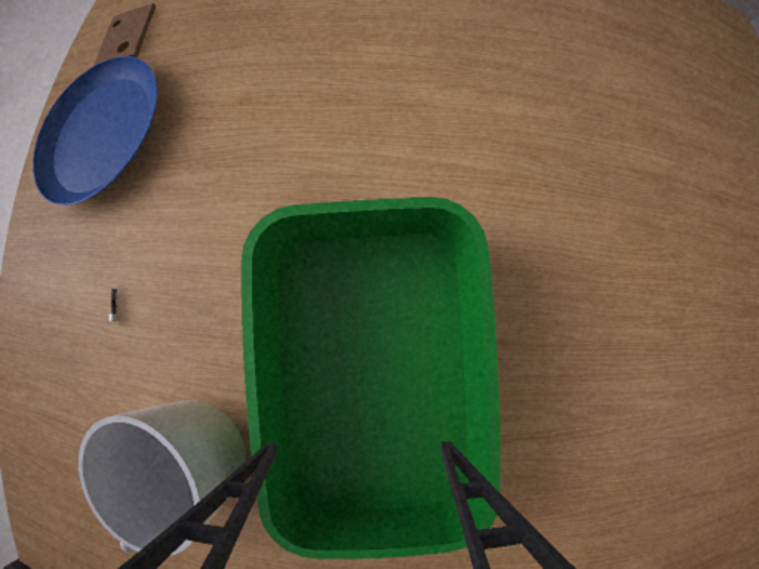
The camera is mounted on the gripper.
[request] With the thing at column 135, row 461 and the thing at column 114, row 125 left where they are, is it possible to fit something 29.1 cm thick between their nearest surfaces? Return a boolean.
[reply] False
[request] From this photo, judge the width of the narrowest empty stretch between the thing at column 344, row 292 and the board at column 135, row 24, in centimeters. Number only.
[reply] 28.7
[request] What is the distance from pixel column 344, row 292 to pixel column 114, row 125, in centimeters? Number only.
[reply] 28.4
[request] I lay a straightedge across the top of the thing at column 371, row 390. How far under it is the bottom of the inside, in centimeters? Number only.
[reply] 6.1
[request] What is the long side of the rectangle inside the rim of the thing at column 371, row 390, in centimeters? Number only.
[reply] 20.1
